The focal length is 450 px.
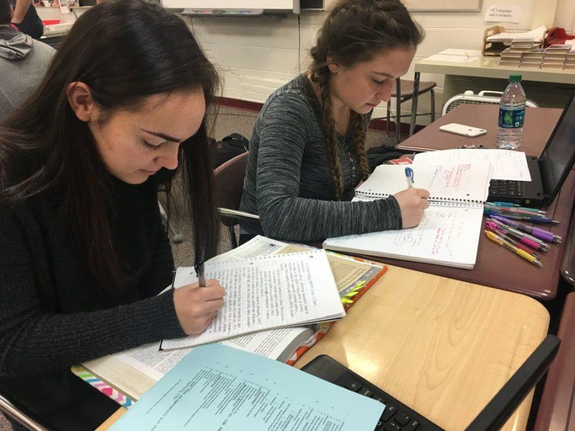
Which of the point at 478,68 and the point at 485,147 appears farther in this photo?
the point at 478,68

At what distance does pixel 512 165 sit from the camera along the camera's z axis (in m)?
1.30

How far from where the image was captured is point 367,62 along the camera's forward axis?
3.75ft

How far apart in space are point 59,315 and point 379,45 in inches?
36.2

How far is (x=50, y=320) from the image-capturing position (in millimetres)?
715

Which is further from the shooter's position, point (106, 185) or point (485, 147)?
point (485, 147)

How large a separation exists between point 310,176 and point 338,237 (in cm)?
30

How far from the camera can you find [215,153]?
2.17m

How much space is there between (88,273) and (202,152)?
334mm

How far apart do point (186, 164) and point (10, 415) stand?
0.54 m

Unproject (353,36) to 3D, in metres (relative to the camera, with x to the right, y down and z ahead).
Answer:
(0.16, -0.45, 1.12)

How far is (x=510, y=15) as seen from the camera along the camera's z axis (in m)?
3.06

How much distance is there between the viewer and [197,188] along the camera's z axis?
995 millimetres

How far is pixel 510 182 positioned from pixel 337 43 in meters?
0.58

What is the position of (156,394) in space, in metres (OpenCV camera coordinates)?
(-0.17, 0.24, 0.60)

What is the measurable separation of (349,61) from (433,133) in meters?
0.65

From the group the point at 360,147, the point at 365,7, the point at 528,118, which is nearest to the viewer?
the point at 365,7

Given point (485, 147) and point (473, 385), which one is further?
point (485, 147)

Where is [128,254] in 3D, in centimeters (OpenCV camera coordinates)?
(-35, 8, 98)

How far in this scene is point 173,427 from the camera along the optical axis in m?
0.55

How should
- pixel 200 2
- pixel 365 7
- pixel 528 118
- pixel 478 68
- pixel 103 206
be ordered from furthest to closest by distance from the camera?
pixel 200 2 → pixel 478 68 → pixel 528 118 → pixel 365 7 → pixel 103 206

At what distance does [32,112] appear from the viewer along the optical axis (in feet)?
2.46

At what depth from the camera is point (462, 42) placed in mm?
3322
